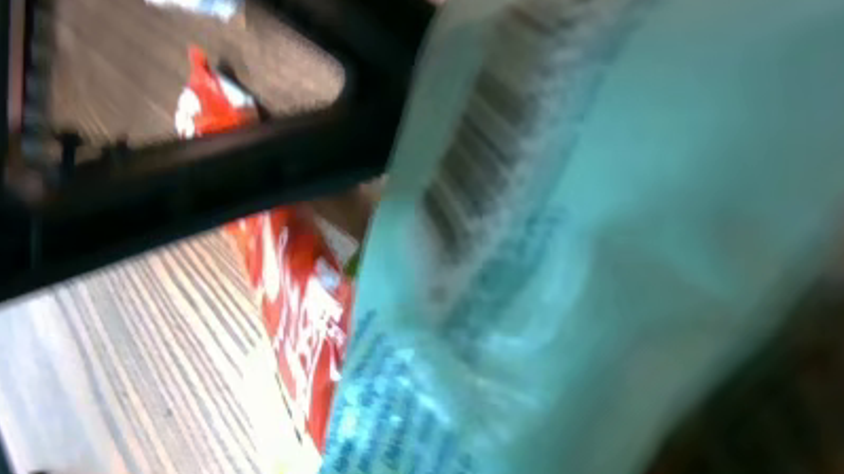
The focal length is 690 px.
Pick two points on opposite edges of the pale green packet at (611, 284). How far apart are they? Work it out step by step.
Real size ≈ 4.7 cm
Endpoints: (402, 126), (725, 370)
Size in the image = √((725 - 402)² + (370 - 126)²) = 405 px
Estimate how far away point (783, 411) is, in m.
0.095
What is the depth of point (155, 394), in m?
0.264
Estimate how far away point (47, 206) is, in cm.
6.5
